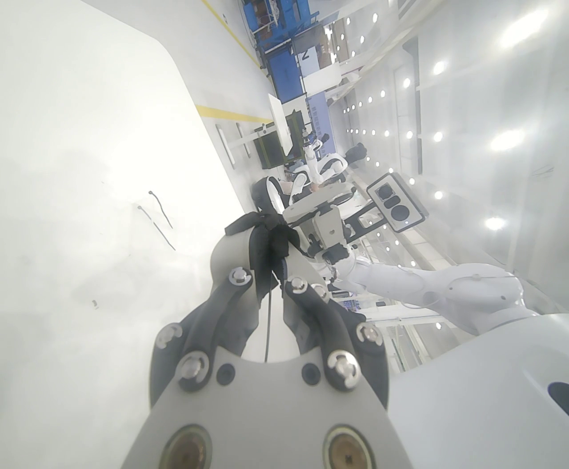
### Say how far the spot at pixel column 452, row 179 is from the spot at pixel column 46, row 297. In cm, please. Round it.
about 617cm

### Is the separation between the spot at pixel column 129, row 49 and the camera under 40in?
yes

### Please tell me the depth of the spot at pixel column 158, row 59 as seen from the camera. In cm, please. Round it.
about 47cm

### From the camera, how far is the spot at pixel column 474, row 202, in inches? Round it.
about 164in

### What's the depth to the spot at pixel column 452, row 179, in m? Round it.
about 4.48m

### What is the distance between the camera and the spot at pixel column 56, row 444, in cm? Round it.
about 19cm

